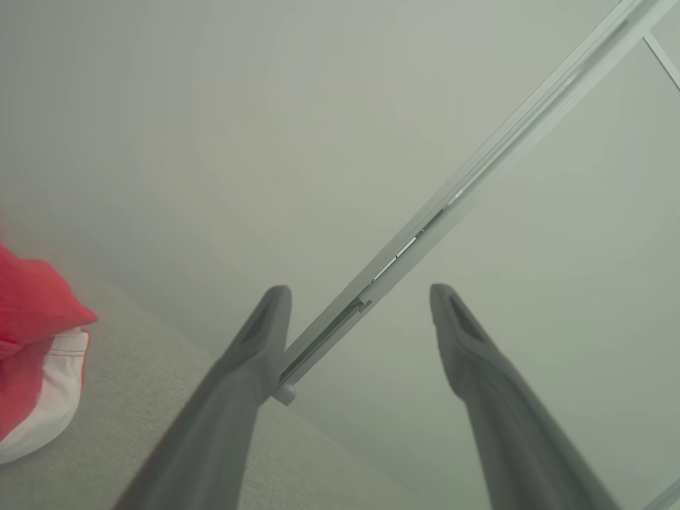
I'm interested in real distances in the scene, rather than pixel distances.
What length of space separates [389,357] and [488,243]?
0.32m

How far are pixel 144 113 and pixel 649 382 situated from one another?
1237mm

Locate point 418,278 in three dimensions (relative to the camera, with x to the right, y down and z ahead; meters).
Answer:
(0.165, 0.048, 0.708)

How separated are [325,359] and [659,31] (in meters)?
0.92

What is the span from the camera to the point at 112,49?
23.03 inches

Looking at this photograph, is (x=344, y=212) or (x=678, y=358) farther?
(x=678, y=358)

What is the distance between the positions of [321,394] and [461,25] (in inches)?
30.29

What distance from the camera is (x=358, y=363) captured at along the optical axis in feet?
2.43

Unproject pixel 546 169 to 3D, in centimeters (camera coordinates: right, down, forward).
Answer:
(41.1, -17.0, 66.2)

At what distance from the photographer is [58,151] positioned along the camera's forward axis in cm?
61.5

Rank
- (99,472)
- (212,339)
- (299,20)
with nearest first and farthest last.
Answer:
(99,472)
(299,20)
(212,339)

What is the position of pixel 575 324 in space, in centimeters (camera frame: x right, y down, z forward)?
(53.4, 15.6, 73.4)

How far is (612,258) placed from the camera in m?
0.70

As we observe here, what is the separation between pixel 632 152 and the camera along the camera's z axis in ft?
2.15

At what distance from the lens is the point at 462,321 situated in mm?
86

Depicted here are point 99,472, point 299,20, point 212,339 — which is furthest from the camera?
point 212,339

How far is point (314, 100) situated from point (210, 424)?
2.066 feet

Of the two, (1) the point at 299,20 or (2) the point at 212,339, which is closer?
(1) the point at 299,20

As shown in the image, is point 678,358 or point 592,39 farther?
point 678,358

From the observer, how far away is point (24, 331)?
19.1 cm

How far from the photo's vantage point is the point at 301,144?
632mm

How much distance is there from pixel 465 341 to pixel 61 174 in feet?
2.50

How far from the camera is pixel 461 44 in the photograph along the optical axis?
60.6 centimetres
